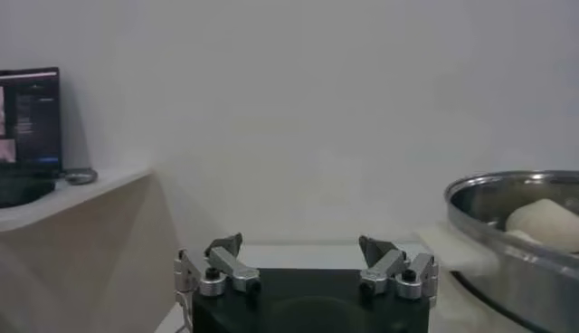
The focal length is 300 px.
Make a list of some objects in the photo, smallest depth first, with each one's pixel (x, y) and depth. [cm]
- stainless steel pot: [537, 284], 22.1 cm
- white bun: [545, 222], 35.1 cm
- gray computer mouse: [81, 176], 60.5 cm
- black laptop: [31, 160], 73.6 cm

